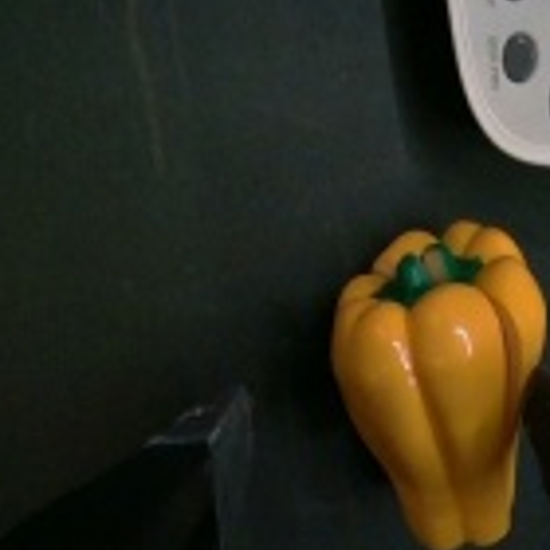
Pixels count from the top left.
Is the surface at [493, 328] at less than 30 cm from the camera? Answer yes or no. Yes
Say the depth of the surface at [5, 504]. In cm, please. 16.6 cm
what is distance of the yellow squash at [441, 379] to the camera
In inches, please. 5.2 in
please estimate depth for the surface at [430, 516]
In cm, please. 14.4 cm
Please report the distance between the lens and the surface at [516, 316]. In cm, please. 13.6 cm
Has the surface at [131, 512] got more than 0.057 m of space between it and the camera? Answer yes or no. Yes
